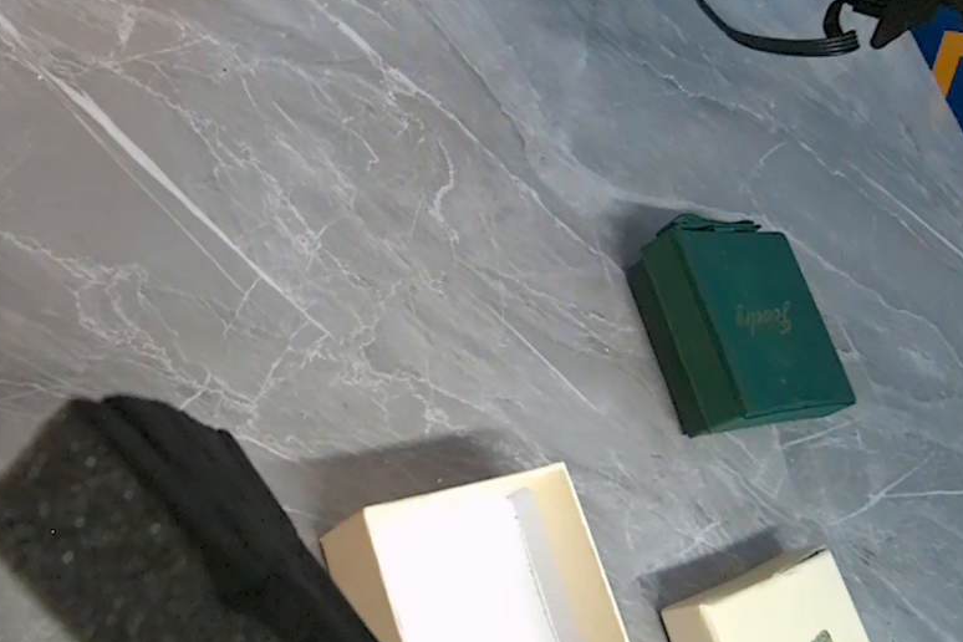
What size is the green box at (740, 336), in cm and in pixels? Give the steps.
True size ≈ 9.6 cm
Edges: (695, 215), (772, 422)
Apparent size = √((772 - 695)² + (422 - 215)²) = 221 px
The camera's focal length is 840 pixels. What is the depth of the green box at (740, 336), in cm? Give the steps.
Depth = focal length · true size / apparent size = 840 · 9.6 / 221 = 36.5 cm
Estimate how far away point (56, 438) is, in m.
0.077
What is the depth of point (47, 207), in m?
0.280
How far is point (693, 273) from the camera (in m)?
0.369
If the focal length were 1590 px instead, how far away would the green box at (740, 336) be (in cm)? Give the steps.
Depth = focal length · true size / apparent size = 1590 · 9.6 / 221 = 69.1 cm
